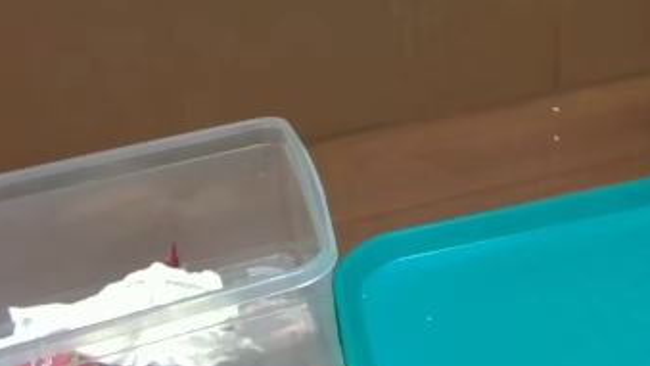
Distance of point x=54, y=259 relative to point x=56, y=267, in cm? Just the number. 0.6
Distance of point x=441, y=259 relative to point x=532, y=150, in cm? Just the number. 17.9
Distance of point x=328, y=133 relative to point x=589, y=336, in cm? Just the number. 35.3
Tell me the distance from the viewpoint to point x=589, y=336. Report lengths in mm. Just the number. 323
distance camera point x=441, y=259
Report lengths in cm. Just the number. 41.0
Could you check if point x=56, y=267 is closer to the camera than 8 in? No
